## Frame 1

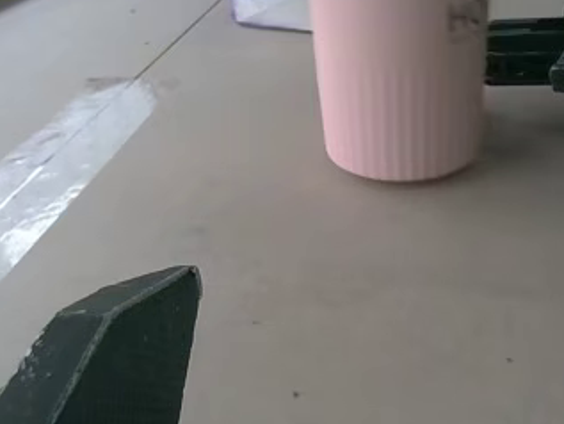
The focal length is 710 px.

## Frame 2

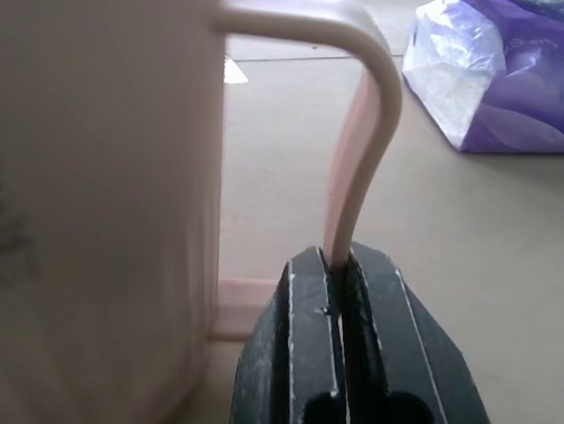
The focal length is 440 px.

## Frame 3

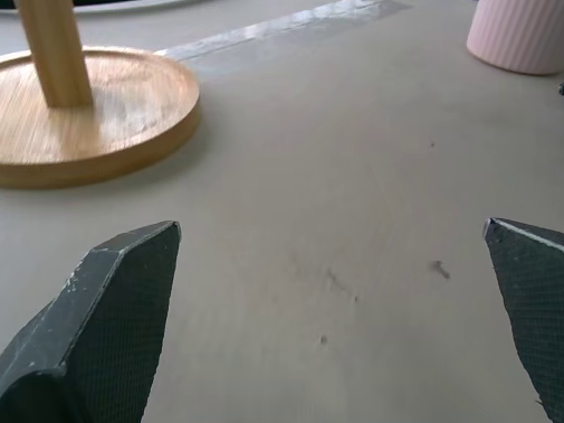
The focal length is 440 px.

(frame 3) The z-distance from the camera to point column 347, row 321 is 6 inches.
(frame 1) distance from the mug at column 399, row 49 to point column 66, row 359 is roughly 9 inches
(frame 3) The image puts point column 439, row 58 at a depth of 13 inches.
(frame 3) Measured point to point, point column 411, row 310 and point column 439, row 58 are 10 inches apart.
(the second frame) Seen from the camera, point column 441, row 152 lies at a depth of 9 inches.
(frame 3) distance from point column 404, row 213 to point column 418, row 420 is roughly 3 inches
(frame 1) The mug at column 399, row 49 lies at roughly 11 inches from the camera.
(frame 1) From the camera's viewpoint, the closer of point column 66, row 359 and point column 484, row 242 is point column 66, row 359.
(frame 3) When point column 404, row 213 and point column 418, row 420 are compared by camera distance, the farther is point column 404, row 213.
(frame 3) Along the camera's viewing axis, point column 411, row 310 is 6 inches out.
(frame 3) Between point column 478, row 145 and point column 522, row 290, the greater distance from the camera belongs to point column 478, row 145.
